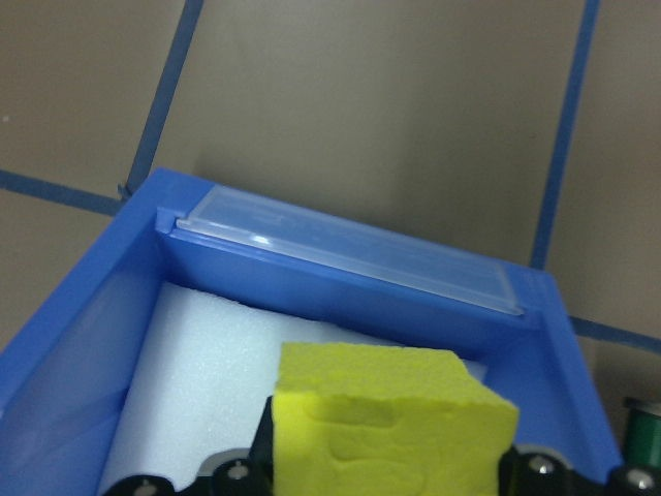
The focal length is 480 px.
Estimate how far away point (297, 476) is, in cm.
11.3
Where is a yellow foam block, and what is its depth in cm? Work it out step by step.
Position in the image: (379, 421)
Endpoints: (274, 419), (516, 419)
Size in pixels = 516 - 274 = 242 px
Actual size: about 5.8 cm
Depth = focal length * actual size / size in pixels = 480 * 5.8 / 242 = 11.5 cm
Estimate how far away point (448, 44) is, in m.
0.296
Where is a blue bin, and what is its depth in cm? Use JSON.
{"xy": [266, 253], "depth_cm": 20.3}
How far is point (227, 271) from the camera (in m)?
0.216
